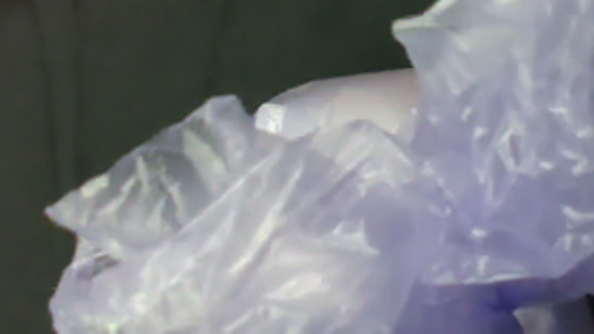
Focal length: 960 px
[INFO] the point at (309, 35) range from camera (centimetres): 43
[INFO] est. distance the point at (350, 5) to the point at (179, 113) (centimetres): 9
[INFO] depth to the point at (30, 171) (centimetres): 44
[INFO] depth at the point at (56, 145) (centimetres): 44
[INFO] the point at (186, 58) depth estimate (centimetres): 43
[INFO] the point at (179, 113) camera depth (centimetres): 43
